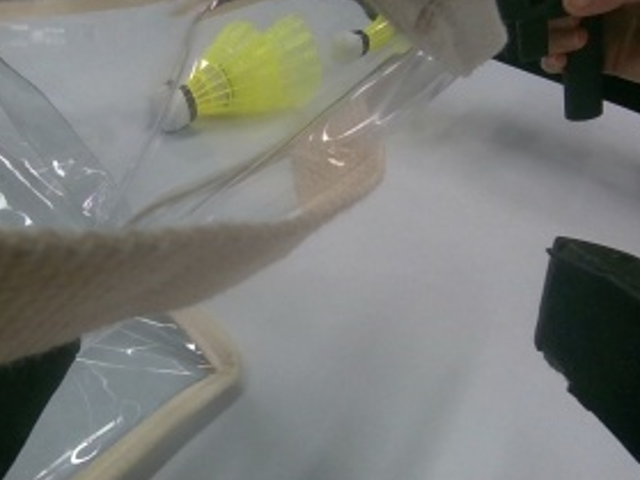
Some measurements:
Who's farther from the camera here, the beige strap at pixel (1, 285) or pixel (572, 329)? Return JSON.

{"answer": "pixel (572, 329)"}

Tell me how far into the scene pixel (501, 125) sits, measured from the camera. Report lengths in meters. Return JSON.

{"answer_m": 0.433}

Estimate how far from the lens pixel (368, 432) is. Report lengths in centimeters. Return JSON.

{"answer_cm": 17.6}

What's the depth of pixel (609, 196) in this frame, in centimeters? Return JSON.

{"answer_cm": 37.7}

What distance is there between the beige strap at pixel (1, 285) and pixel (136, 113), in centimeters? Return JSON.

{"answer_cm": 29.7}

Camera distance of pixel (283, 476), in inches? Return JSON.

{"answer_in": 6.1}

